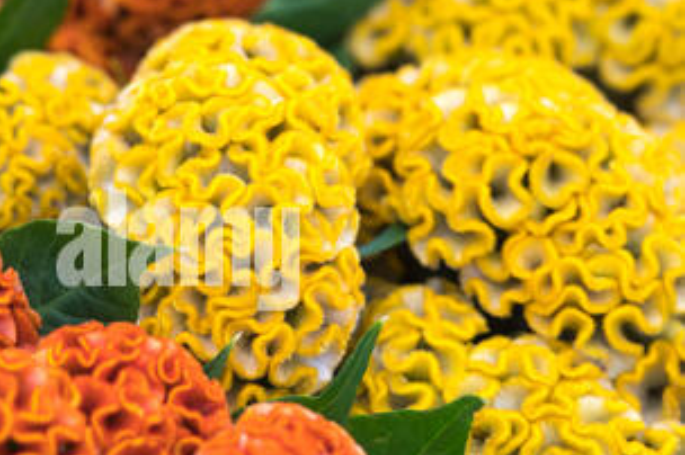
Question: How much distance lies between the surface at (562,314) and the yellow flower cluster at (239,201), point to point?
[A] 52 millimetres
[B] 84 millimetres
[C] 20 millimetres
[D] 33 millimetres
Answer: [B]

Question: How far away does the yellow flower cluster at (239,201) sit from the point where this was shot?
[A] 276 millimetres
[B] 396 millimetres
[C] 567 millimetres
Answer: [B]

Question: How far is the surface at (145,3) to the surface at (618,154)?
[A] 154 millimetres
[B] 287 millimetres
Answer: [A]

Question: Between the surface at (145,3) and the surface at (276,95), which is at greater depth?
[A] the surface at (145,3)
[B] the surface at (276,95)
Answer: [A]

Question: Compute the depth of the surface at (618,154) in camera coordinates.
[A] 421 millimetres
[B] 88 millimetres
[C] 922 millimetres
[D] 192 millimetres
Answer: [A]

Question: Quick one: depth of the surface at (562,314)?
[A] 717 millimetres
[B] 417 millimetres
Answer: [B]

